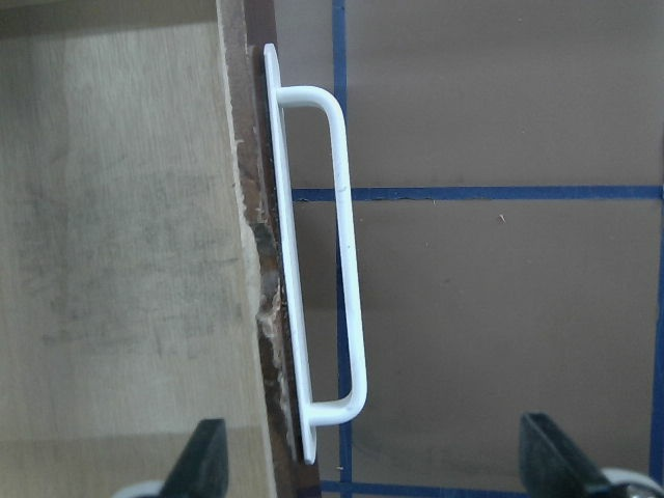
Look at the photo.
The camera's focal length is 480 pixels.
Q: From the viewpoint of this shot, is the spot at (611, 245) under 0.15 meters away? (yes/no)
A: no
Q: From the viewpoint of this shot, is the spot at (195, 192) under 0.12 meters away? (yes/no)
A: no
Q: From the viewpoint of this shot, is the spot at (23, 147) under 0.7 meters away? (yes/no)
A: yes
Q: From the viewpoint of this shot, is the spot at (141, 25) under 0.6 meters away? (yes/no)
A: yes
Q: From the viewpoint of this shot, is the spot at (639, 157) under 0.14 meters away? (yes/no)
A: no
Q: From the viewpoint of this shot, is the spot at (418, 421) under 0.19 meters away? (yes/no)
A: no
